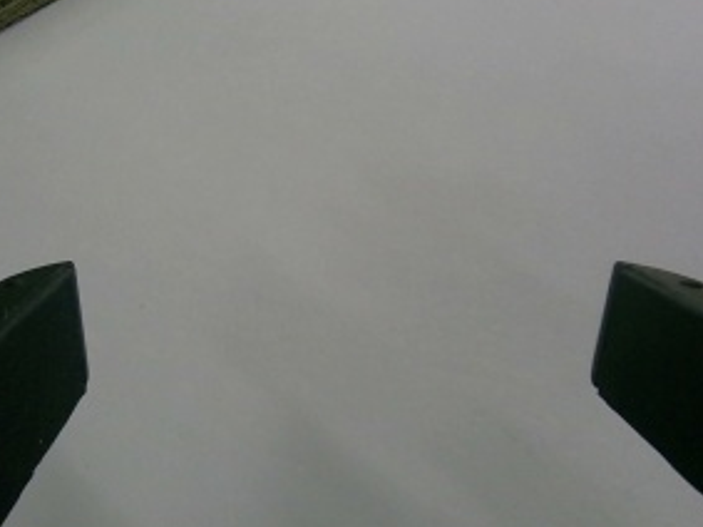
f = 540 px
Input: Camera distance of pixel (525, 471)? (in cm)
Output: ~18.3cm
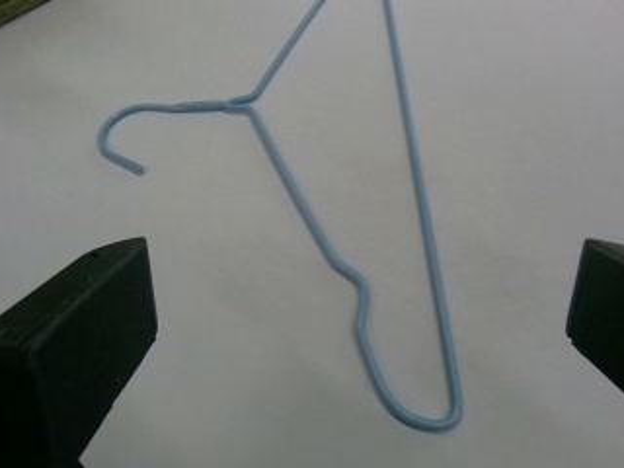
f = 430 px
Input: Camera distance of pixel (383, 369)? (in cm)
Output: ~18.9cm
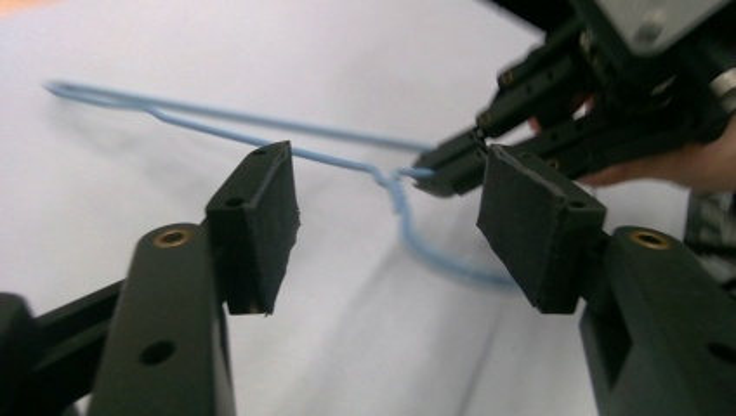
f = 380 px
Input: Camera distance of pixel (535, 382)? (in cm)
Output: ~21.1cm
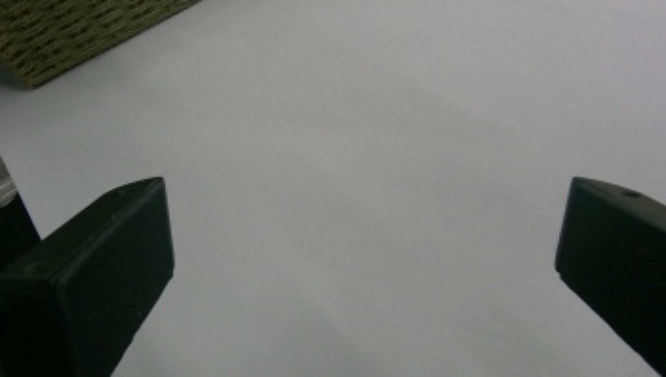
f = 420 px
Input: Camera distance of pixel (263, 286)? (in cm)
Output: ~23.1cm
